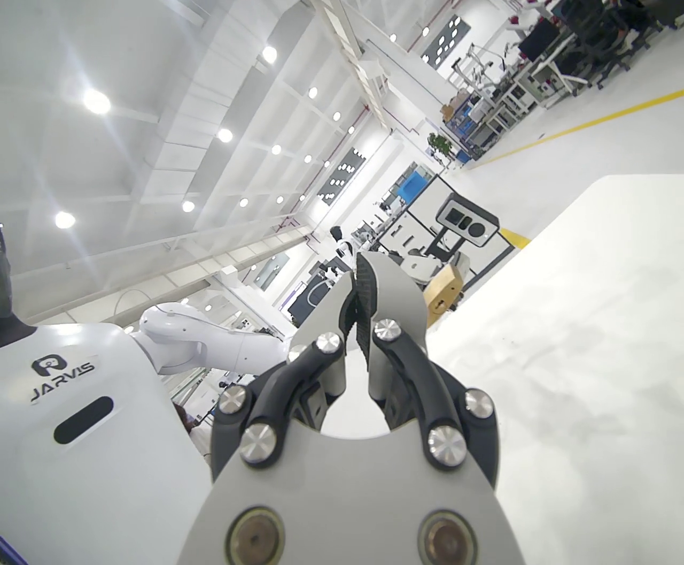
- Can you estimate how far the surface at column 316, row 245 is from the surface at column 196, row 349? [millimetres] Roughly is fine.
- 5700mm.
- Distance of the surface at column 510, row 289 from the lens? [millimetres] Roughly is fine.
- 510mm.
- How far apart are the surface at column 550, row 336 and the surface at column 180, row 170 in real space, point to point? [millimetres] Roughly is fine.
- 4371mm.
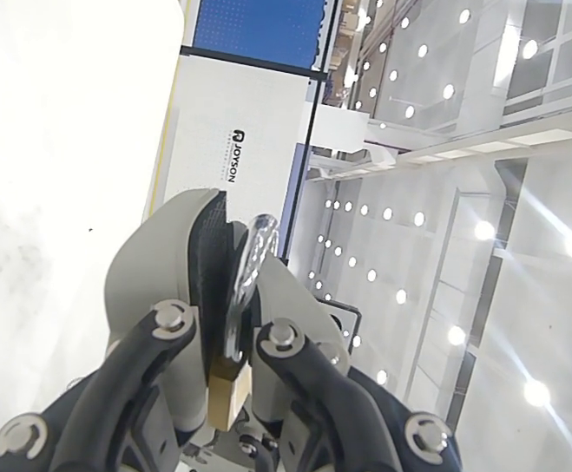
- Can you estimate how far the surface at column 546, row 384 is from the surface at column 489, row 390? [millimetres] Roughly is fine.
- 805mm.
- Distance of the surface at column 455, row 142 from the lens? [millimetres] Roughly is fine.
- 6519mm.
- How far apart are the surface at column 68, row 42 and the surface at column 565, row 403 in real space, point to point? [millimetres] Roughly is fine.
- 6396mm.
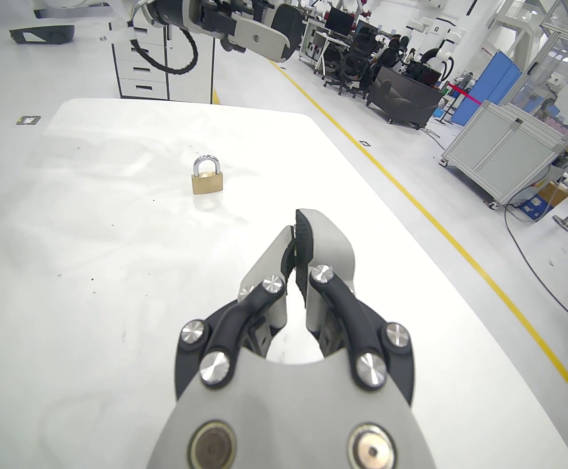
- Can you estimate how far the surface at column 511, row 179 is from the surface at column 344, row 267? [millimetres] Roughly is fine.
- 3160mm.
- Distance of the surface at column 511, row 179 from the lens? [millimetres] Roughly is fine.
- 2132mm.
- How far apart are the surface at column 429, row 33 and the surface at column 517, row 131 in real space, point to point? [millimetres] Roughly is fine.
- 2243mm.
